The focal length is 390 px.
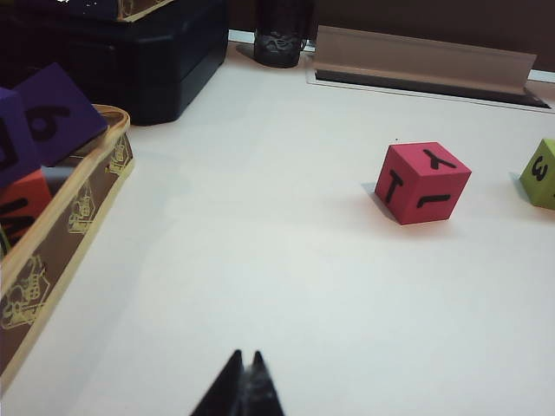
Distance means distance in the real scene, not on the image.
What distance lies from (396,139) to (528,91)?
368 millimetres

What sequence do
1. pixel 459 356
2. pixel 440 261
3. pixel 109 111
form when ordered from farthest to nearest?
pixel 109 111 → pixel 440 261 → pixel 459 356

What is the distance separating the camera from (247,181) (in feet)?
1.191

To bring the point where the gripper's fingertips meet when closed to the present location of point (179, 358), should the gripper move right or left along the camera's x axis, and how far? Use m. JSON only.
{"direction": "left", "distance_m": 0.049}

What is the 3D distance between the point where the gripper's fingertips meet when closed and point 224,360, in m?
0.137

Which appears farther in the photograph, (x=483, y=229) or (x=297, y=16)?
(x=297, y=16)

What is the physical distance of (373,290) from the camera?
27.5cm

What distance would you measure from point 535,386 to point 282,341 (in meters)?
0.151

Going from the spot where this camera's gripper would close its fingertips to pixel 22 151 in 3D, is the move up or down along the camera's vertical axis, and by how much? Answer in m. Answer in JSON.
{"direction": "up", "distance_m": 0.072}

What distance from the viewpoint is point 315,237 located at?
1.024ft

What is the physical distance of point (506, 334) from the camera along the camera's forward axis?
0.850 ft

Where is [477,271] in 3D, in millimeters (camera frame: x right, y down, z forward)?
(148, 48, 304)

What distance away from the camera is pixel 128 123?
1.075 feet

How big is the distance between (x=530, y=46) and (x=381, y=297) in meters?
0.633

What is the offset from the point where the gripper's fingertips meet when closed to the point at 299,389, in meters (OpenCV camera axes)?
(0.017, 0.060, 0.118)

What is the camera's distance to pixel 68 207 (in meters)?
0.243

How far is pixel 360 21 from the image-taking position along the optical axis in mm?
655

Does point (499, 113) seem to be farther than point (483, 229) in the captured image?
Yes

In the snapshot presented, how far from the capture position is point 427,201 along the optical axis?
32.9 centimetres

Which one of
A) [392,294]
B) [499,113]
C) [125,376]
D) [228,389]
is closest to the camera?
[228,389]

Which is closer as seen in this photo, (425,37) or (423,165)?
(423,165)

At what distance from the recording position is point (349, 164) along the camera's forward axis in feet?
1.348

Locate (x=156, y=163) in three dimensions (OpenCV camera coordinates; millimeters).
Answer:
(-120, -43, 369)

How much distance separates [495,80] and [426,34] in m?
0.143

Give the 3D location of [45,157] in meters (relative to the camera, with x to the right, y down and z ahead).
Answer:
(-0.161, -0.035, 0.266)

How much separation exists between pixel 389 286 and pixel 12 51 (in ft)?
1.356

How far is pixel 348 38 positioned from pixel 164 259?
0.518 meters
